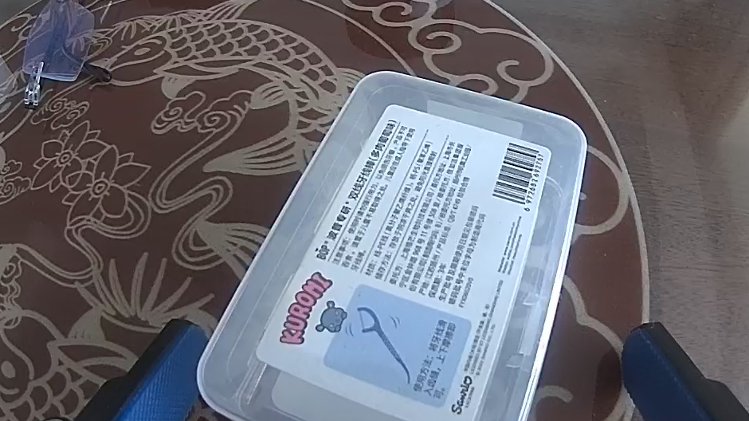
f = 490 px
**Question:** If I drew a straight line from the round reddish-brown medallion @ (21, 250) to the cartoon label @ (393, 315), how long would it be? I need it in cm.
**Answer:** 13.5 centimetres

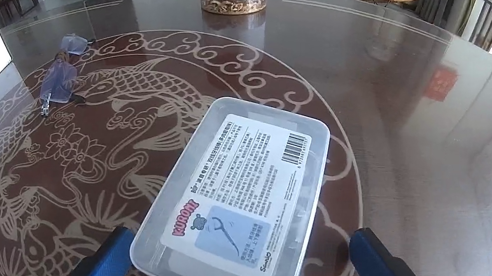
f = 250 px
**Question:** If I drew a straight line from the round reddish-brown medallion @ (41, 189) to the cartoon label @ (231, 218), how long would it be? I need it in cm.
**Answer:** 13.3 centimetres

